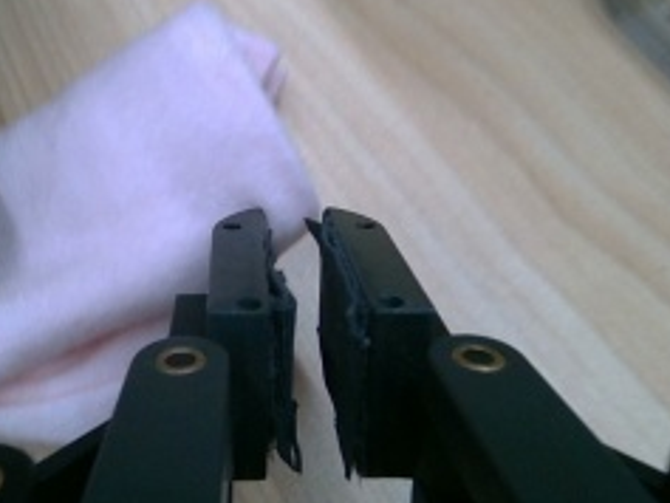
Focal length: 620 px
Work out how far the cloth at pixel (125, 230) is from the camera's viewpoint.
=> 9.0 centimetres.
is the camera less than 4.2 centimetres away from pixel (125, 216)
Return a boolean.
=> False
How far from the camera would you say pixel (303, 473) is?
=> 11.2 centimetres.
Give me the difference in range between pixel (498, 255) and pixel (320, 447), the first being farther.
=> 2.7 centimetres.
